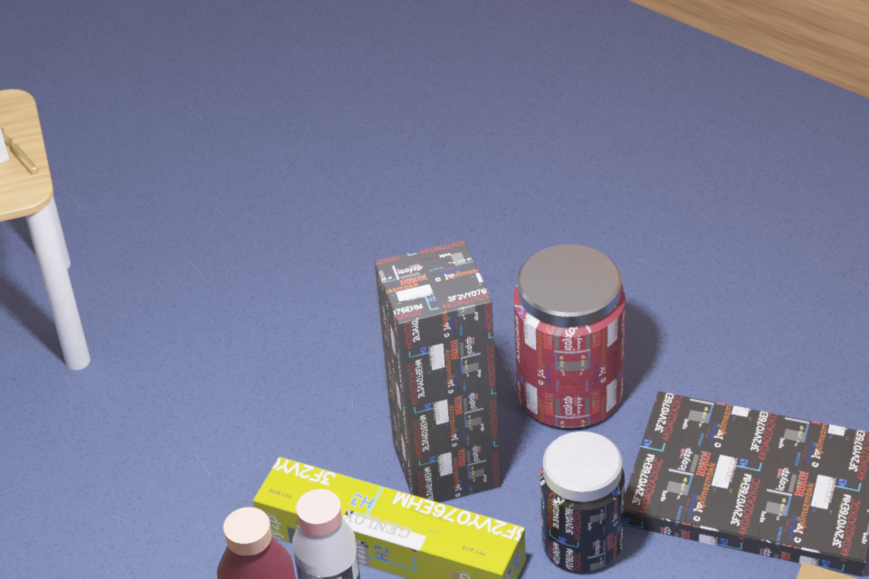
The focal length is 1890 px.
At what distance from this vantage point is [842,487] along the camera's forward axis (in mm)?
1414

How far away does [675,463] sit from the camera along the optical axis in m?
1.439

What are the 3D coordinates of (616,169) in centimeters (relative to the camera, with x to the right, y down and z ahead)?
(16.5, -10.9, 171.5)

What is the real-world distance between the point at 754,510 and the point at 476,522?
20.8cm

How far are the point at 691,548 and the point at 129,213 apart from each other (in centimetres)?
61.3

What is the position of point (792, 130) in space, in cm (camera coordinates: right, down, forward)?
(32.9, -14.6, 174.0)

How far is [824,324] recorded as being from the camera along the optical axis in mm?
1561

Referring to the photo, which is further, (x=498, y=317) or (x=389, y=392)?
(x=498, y=317)

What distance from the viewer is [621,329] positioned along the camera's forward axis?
4.744 ft

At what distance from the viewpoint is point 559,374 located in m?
1.446

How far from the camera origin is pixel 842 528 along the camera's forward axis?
1.387m

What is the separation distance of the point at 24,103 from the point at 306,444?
35.8cm

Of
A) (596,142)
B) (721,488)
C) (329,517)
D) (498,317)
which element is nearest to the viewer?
(329,517)

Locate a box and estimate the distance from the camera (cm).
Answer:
(398, 526), 138.2 cm

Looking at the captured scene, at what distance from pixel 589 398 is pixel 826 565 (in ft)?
0.722

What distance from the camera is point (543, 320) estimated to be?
55.79 inches

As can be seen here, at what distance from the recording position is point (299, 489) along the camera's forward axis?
4.633 feet

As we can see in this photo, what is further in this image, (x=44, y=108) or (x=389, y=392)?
(x=44, y=108)
